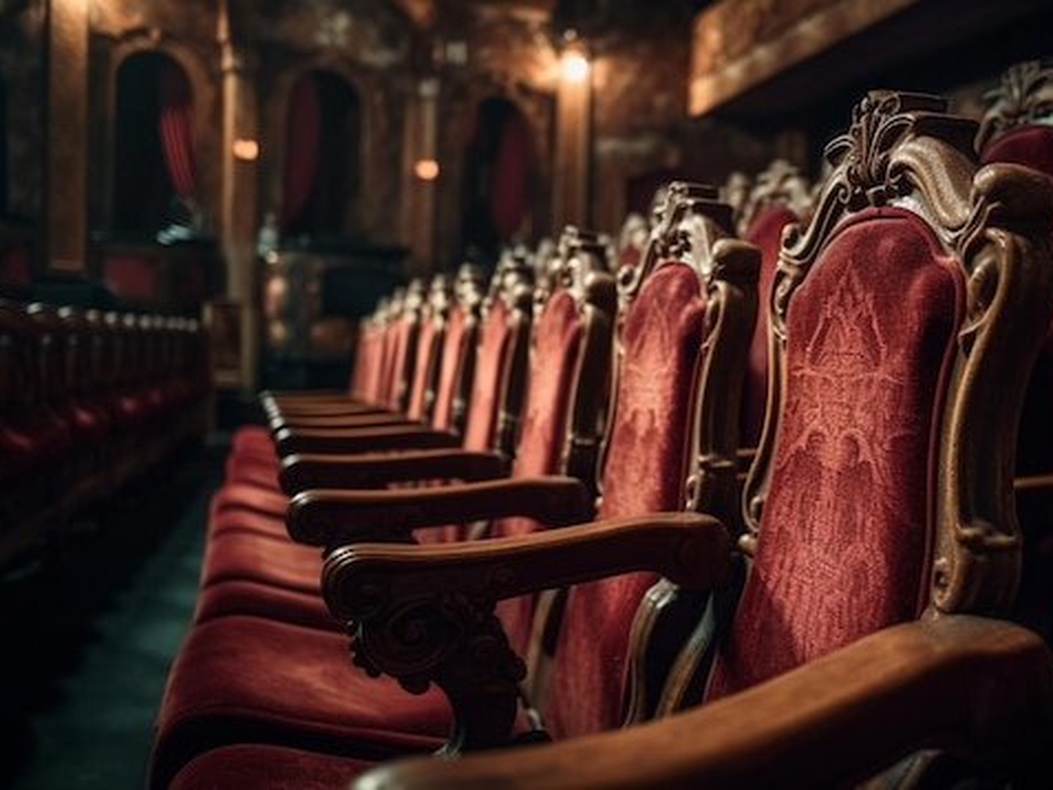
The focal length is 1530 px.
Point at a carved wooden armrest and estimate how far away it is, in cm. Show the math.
Location: (466, 585)
Opposite edges: (352, 647), (727, 537)
Size in the image = sqrt((727 - 352)^2 + (647 - 537)^2) = 391 px
Actual size: about 42.3 cm
Distance = focal length * actual size / size in the image = 1530 * 42.3 / 391 = 165.5 cm
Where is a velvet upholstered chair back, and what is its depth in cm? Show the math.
Location: (892, 391)
Opposite edges: (831, 652), (959, 118)
Size in the image = sqrt((959 - 831)^2 + (652 - 118)^2) = 549 px
Actual size: about 53.2 cm
Distance = focal length * actual size / size in the image = 1530 * 53.2 / 549 = 148.3 cm
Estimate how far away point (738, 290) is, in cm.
189.6
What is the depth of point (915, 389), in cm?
144.0
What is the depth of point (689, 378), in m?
1.972
